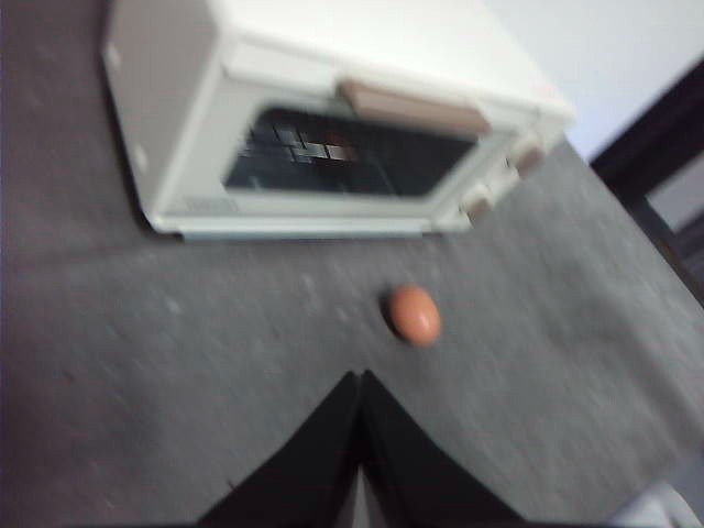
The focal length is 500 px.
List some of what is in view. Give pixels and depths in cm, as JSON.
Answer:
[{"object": "egg", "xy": [414, 314], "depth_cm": 46.6}]

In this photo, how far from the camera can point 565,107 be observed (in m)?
0.46

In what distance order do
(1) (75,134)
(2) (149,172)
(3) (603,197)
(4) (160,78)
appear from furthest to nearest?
(3) (603,197), (1) (75,134), (2) (149,172), (4) (160,78)

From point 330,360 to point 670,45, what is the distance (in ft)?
4.67

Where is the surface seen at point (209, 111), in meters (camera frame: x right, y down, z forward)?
(-0.091, -0.093, 0.304)

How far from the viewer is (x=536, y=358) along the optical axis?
1.859 ft

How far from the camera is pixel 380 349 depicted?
0.46 meters

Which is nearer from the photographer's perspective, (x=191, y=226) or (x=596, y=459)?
(x=191, y=226)

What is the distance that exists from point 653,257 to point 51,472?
976 mm

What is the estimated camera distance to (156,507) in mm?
293

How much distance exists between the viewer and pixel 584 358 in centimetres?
61.7

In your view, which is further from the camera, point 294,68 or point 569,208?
point 569,208

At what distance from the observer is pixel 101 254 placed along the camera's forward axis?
1.219 feet

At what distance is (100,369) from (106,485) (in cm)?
7.3

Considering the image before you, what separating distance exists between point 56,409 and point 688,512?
0.61 metres

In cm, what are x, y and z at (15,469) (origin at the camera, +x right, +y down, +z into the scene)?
(-18.6, 11.1, 27.0)

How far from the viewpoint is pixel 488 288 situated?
0.60 meters

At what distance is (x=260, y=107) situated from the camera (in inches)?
12.49
